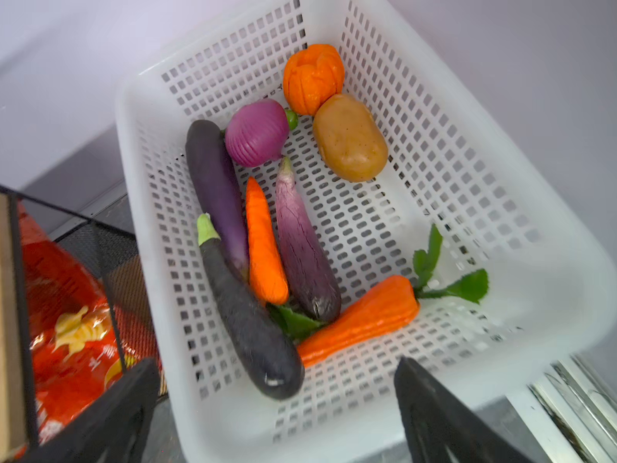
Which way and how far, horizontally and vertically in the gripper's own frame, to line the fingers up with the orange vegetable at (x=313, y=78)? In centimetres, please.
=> Move 4.2cm right and 9.2cm up.
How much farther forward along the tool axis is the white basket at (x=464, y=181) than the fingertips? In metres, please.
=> Around 0.129m forward.
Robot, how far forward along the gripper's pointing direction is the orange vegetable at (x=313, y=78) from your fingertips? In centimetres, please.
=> About 24.0cm.
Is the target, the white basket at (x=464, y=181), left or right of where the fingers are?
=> Looks like right.
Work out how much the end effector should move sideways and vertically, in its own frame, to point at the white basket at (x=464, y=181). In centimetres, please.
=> The gripper should go 14.7cm right and 2.5cm up.
